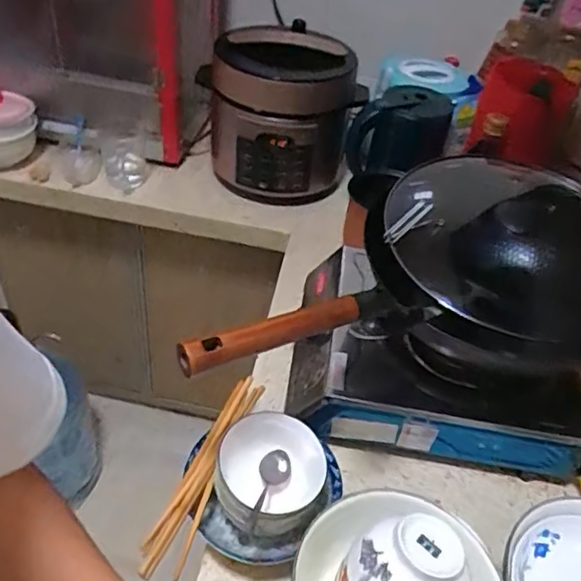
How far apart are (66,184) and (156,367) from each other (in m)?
0.555

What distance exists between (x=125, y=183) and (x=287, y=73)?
1.275ft

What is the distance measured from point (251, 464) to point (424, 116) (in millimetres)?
685

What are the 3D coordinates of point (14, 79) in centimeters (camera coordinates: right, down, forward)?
(-55.4, -42.5, 116.6)

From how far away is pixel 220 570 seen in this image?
626mm

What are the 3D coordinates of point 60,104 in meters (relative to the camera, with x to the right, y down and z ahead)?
(-0.468, -0.380, 1.182)

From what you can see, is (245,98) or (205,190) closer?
(245,98)

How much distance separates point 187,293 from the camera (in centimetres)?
135.2

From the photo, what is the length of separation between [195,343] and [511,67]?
2.730 feet

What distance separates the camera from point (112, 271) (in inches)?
55.14

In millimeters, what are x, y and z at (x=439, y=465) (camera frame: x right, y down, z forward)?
(195, 230, 762)

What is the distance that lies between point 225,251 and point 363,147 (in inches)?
14.06

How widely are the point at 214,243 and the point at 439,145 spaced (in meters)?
0.491

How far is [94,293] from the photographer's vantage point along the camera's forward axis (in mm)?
1448

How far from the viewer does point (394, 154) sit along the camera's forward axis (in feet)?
3.618

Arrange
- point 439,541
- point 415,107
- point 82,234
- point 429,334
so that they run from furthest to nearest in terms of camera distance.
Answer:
1. point 82,234
2. point 415,107
3. point 429,334
4. point 439,541

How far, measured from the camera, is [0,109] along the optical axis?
1.156 m

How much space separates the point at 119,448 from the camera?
62.07 inches

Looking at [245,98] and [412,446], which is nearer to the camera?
[412,446]

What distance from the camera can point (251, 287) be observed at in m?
1.252

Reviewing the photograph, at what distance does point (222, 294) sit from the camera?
51.48 inches

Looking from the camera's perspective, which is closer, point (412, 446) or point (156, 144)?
point (412, 446)

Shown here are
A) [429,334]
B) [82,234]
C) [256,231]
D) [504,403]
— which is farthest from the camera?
[82,234]
